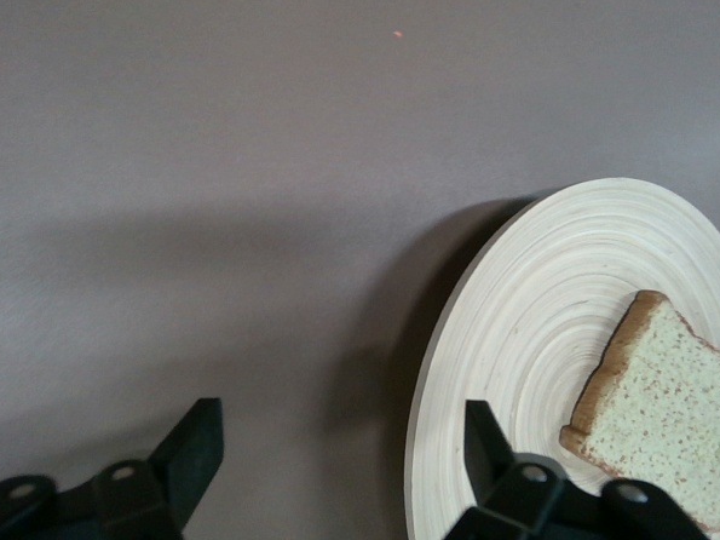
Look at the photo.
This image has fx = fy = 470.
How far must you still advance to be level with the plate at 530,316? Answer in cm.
The gripper's remaining advance to be level with the plate at 530,316 is 11.1cm.
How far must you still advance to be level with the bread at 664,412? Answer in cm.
The gripper's remaining advance to be level with the bread at 664,412 is 13.1cm.
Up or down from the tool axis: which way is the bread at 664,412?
In the gripper frame, the vertical direction toward the bread at 664,412 is down.
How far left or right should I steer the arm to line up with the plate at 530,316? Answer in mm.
The left/right displacement of the plate at 530,316 relative to the tool tip is 103mm right.
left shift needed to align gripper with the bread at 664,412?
no
